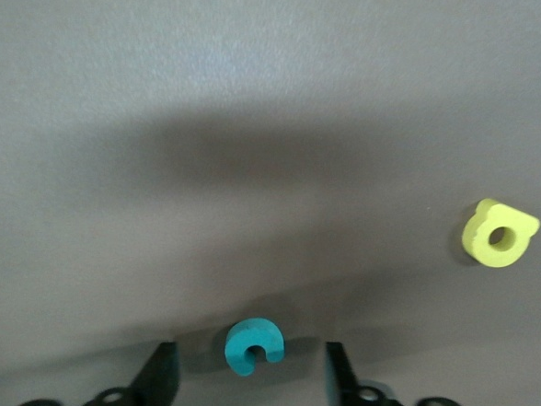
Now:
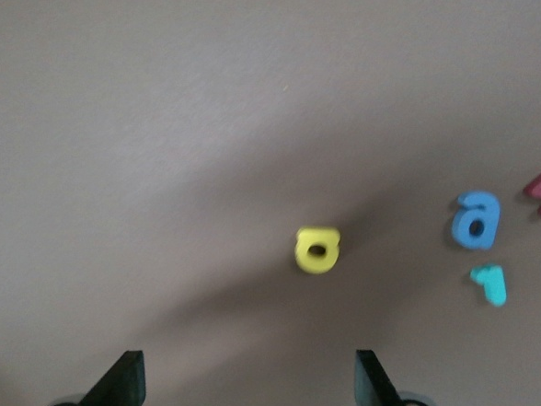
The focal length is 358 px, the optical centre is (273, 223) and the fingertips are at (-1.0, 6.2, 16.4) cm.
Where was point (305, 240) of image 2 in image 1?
[495, 218]
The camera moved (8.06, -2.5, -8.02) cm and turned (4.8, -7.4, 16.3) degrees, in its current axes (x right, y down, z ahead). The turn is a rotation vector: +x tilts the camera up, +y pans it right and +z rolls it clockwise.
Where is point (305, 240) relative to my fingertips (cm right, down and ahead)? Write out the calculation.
Match in image 1: (495, 218)
Lens distortion: small
Corrected for the turn = (495, 218) rotated by (-4.8, 7.4, -16.3) degrees = (556, 174)
Disparity in x = 556 - 305 = 251 px
Pixels from centre = 556 - 273 = 283 px
Depth = (focal length * move right - pixels from centre * move ahead) / disparity = (358 * 8.06 - 283 * (-8.02)) / 251 = (2885.48 - (-2269.66)) / 251 = 5155.14 / 251 = 20.5 cm
Right of the camera = (x - centre x) * depth / focal length = (305 - 273) * 20.5 / 358 = 1.8 cm
Down from the camera = (y - centre y) * depth / focal length = (240 - 223) * 20.5 / 358 = 1.0 cm
From the fingertips = (right, down, depth) - fingertips = (1.8, 1.0, 20.5) - (-1.0, 6.2, 16.4) = (2.8, -5.2, 4.1) cm
Would closing now pinch that exact spot? no
